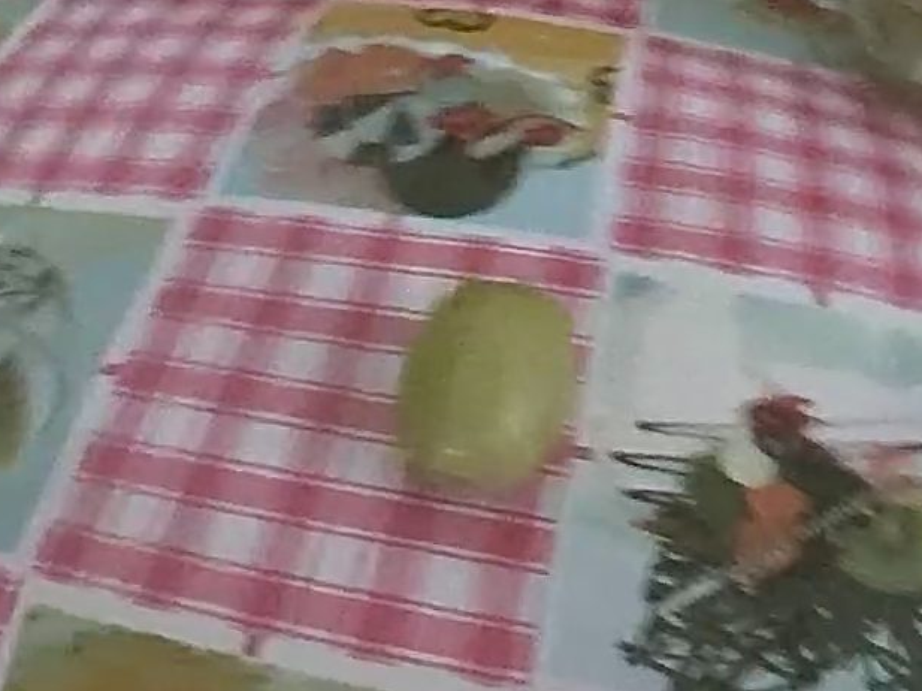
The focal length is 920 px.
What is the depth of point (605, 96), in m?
0.297
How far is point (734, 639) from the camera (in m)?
0.205
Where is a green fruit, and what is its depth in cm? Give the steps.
Position in the image: (484, 382)
Opposite edges: (470, 485), (503, 283)
Size in the image = √((503 − 470)² + (485 − 283)²) = 205 px
Actual size ≈ 4.7 cm
Depth = focal length × actual size / size in the image = 920 × 4.7 / 205 = 21.1 cm
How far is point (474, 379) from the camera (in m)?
0.200
